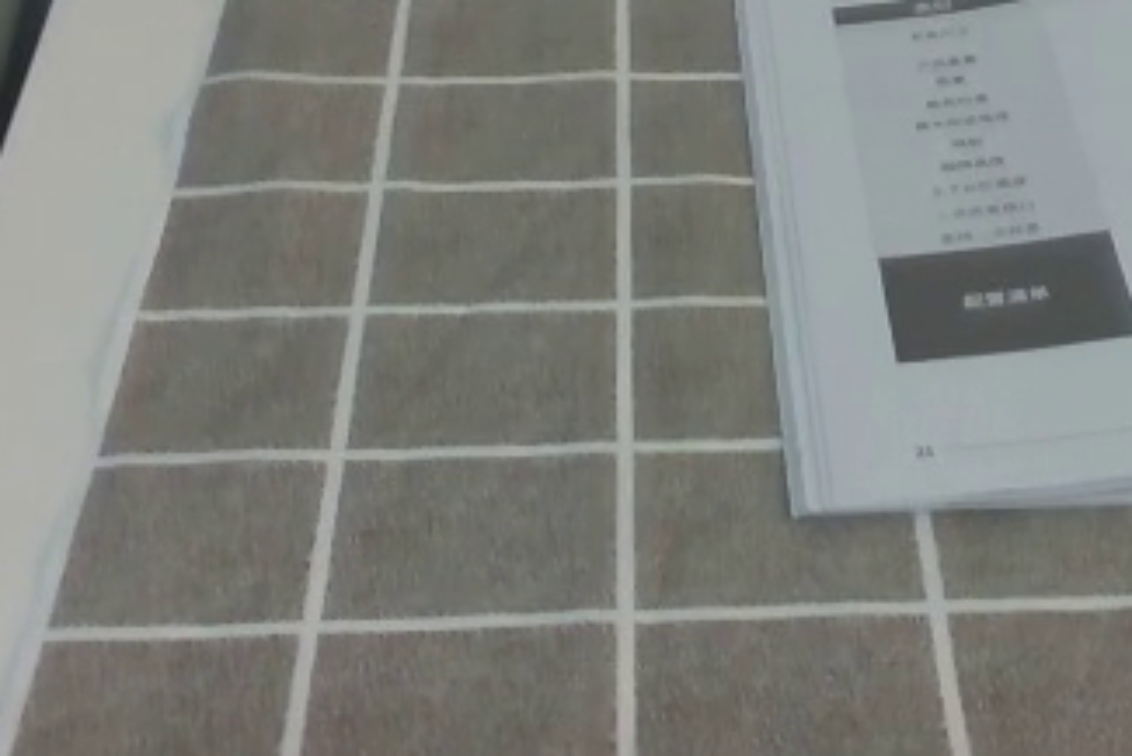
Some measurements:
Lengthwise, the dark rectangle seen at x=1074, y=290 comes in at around four centimetres.
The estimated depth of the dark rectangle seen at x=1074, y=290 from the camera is thirty-nine centimetres.
